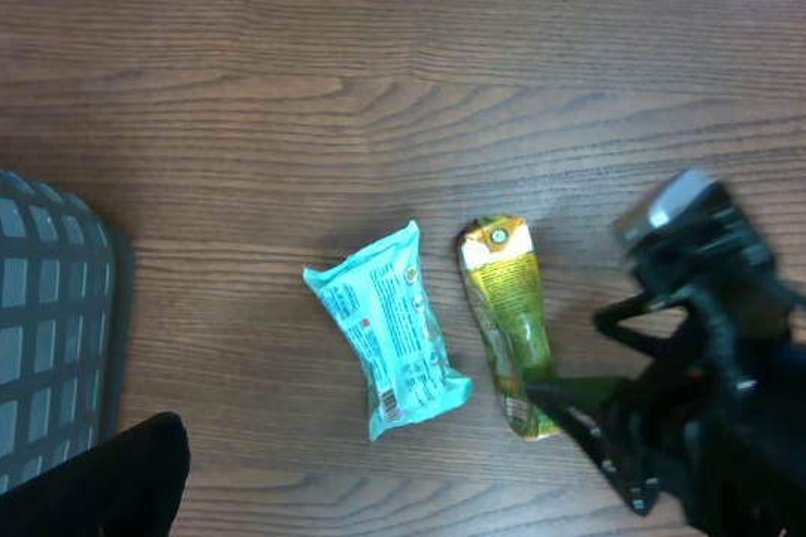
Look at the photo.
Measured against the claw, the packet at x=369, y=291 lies left.
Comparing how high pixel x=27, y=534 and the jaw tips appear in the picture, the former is lower.
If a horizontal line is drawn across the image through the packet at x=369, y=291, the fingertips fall below it.
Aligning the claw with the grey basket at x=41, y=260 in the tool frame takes 19.7 cm to the left and 3.0 cm down.
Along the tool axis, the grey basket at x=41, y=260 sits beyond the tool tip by 14.8 cm.
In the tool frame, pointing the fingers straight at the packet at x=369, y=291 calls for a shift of 4.2 cm to the left and 7.9 cm down.
